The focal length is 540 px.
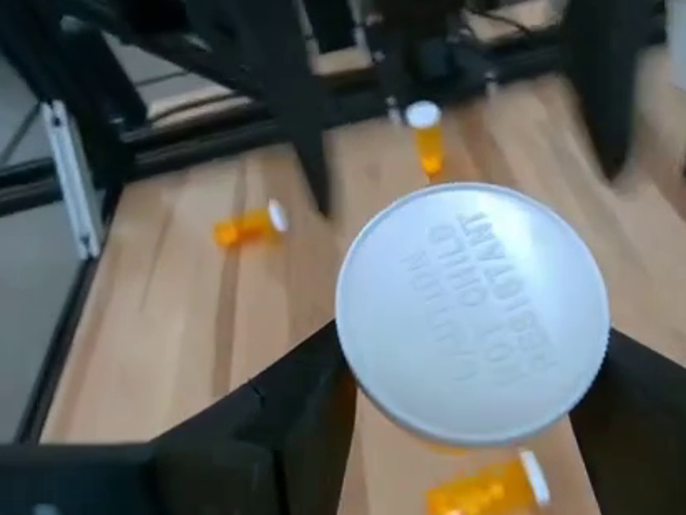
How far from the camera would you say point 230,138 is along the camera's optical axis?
602 mm

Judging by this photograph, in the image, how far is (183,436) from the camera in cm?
6.3

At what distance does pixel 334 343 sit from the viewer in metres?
0.091

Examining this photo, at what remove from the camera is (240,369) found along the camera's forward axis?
1.338ft

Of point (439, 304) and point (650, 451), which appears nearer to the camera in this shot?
point (650, 451)

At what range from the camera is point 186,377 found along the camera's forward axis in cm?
41.8

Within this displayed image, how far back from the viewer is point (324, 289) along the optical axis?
43.8cm

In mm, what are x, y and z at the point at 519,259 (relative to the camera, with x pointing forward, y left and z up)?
(90, -30, 0)

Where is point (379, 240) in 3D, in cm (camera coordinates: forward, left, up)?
(9.6, -0.7, 0.3)

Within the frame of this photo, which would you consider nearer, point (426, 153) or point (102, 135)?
point (426, 153)

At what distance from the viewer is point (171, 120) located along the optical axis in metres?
0.657

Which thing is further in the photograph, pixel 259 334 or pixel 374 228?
pixel 259 334

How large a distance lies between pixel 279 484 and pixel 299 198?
0.471 metres

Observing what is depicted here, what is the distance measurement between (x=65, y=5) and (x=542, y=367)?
0.549 m

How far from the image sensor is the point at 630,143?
0.115 metres

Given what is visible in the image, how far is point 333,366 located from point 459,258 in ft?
0.092

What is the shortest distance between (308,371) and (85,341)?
0.449m
